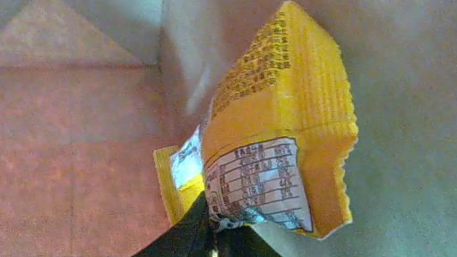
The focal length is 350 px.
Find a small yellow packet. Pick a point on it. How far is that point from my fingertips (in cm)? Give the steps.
Where the fingertips would meet: at (218, 201), depth ~ 14.9 cm
Small yellow packet: at (278, 139), depth ~ 8.6 cm
Forward = object depth - fingertip depth = 8.6 - 14.9 = -6.3 cm
Right of the fingertips ~ 1.8 cm
Down from the fingertips ~ -2.4 cm
Total distance = sqrt(forward**2 + right**2 + down**2) = sqrt((-6.3)**2 + 1.8**2 + (-2.4)**2) = 7.0 cm
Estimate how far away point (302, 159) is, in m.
0.085
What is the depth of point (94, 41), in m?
0.233
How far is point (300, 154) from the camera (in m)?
0.085
